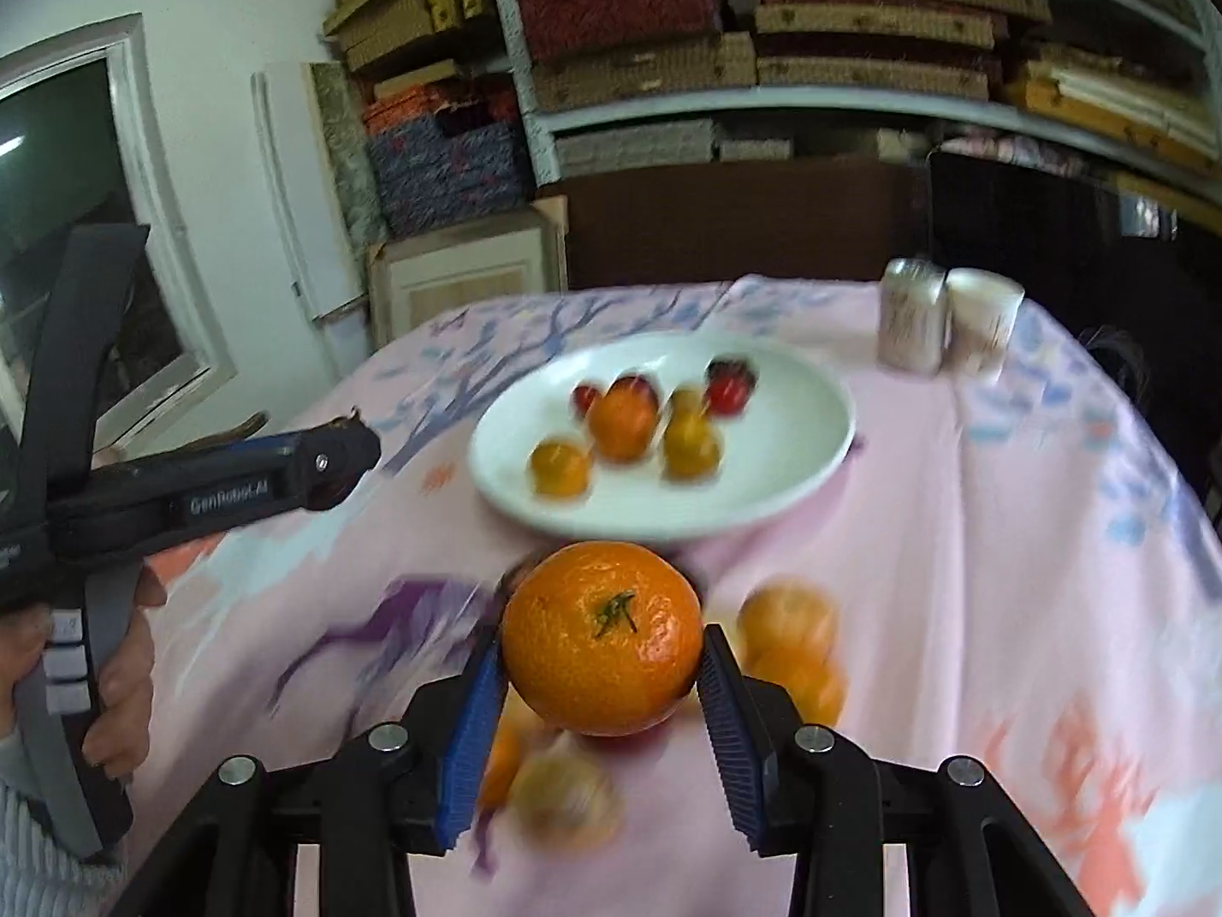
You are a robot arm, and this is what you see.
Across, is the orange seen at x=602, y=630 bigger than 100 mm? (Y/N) N
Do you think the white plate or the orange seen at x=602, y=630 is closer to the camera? The orange
